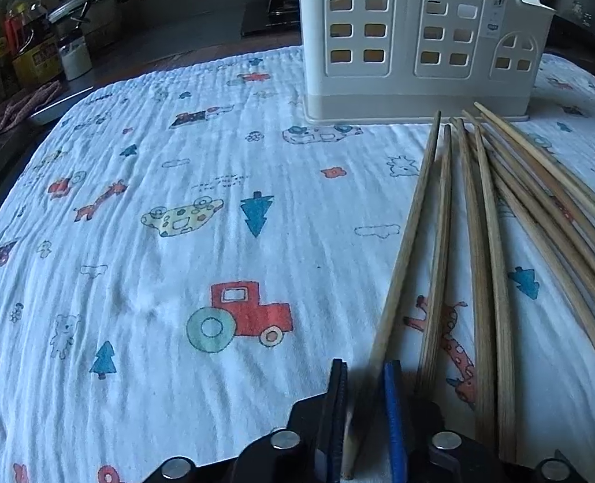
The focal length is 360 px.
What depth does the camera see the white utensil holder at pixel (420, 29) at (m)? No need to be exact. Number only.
0.20
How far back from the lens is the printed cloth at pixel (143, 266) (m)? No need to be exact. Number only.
0.17
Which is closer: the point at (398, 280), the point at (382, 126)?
point at (398, 280)
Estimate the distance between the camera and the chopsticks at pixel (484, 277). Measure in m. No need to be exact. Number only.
0.14
